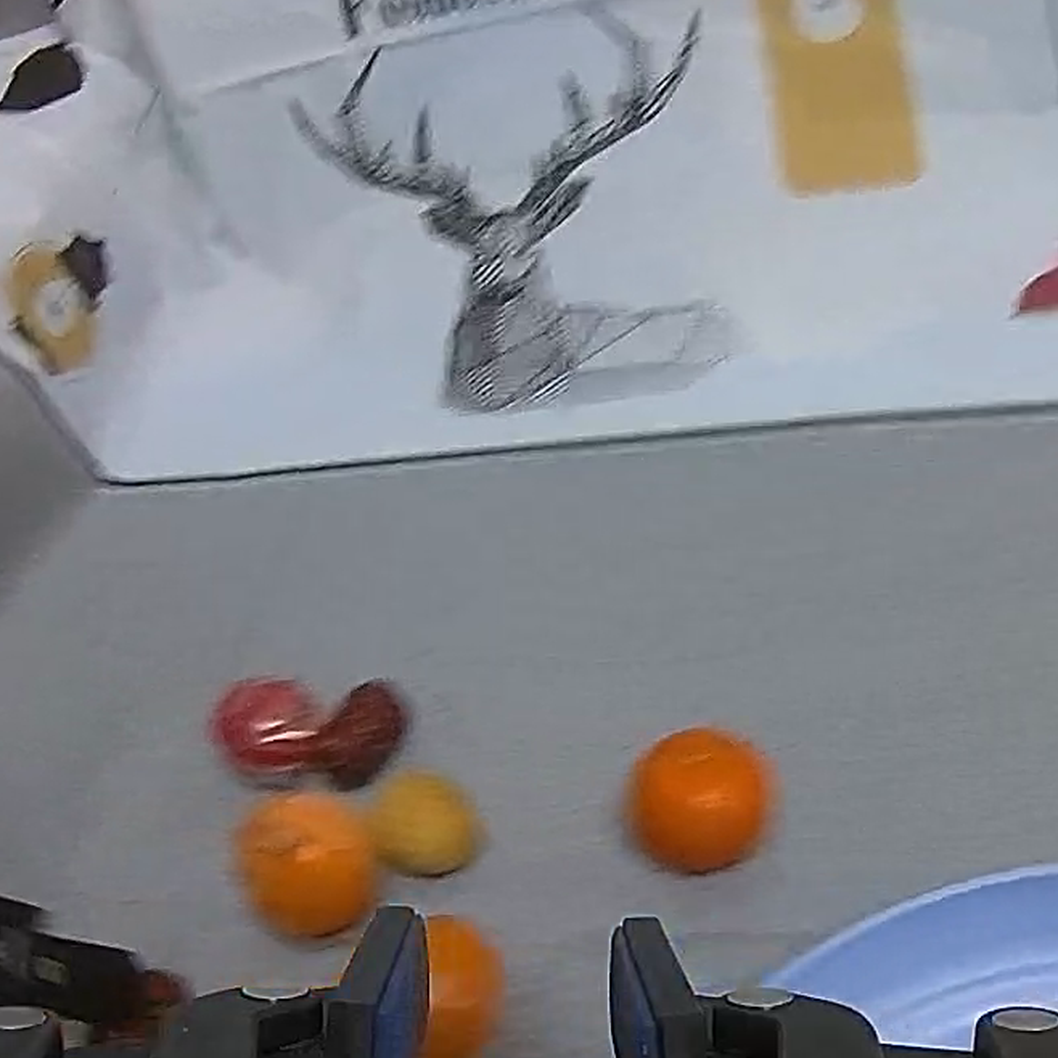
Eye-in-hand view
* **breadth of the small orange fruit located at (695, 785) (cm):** 3.5
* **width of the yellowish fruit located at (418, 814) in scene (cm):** 2.9
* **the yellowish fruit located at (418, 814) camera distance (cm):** 31.4
